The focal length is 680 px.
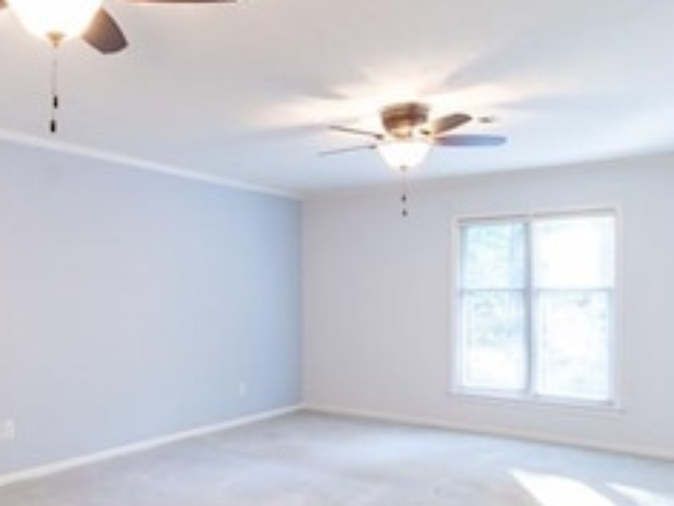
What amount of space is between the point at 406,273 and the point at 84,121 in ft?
12.5

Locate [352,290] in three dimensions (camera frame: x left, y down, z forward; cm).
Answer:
(-5, 42, 724)

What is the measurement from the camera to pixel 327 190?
23.7 ft

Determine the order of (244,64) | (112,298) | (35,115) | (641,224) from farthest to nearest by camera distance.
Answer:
(641,224), (112,298), (35,115), (244,64)

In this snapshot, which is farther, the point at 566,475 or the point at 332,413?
the point at 332,413

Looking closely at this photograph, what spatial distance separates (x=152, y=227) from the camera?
5.48 metres

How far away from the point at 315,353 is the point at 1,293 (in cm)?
392

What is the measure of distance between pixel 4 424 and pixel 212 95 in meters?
2.53

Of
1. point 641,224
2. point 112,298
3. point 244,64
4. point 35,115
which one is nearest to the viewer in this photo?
point 244,64

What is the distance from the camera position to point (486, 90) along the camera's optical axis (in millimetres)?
3986

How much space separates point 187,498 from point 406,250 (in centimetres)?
367

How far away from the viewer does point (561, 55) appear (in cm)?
350

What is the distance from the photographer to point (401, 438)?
614 cm

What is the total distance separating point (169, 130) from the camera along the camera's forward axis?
174 inches

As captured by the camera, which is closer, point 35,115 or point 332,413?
point 35,115

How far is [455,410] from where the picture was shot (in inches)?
266

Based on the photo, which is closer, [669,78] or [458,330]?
[669,78]

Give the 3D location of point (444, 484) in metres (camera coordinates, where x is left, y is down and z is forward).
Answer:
(-0.64, 1.59, 4.78)

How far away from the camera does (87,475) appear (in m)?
4.41

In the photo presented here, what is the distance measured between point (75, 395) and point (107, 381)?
339 mm

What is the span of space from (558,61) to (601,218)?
3.14m

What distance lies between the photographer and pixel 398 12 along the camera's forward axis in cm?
285

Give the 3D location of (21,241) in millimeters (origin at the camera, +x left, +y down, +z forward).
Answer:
(2178, -80, 4275)
